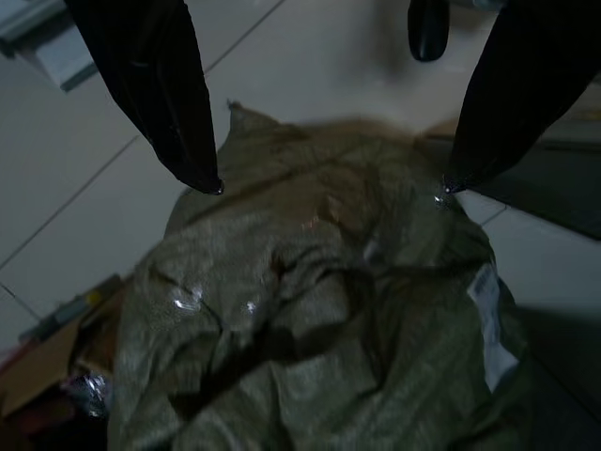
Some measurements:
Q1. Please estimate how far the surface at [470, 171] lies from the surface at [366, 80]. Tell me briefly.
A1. approx 692 mm

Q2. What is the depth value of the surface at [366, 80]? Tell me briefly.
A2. Depth: 730 mm.

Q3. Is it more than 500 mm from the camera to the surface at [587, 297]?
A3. yes

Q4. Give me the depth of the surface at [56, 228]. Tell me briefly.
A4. The surface at [56, 228] sits about 793 mm away.

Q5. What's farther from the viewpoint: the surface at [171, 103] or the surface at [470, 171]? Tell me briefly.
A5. I think the surface at [470, 171].

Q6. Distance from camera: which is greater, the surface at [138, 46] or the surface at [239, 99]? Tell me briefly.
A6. Farther: the surface at [239, 99]

